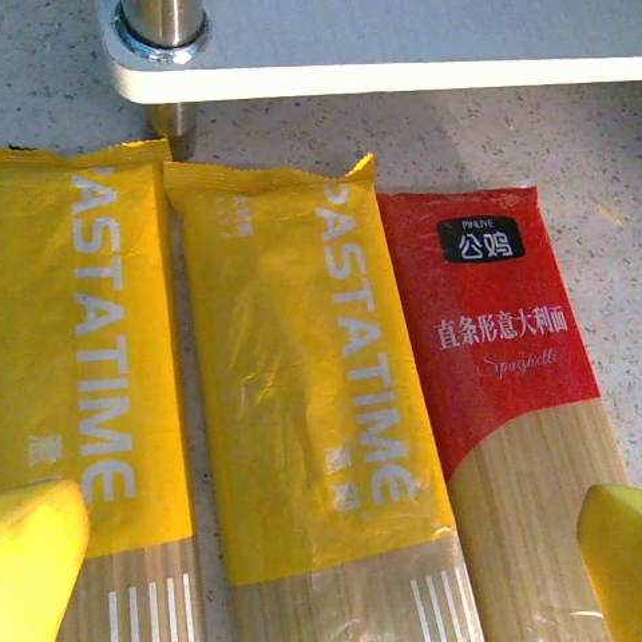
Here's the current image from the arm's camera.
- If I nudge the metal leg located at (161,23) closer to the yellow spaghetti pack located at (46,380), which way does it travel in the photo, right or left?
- left
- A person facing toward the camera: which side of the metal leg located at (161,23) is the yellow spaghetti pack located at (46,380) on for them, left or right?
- right
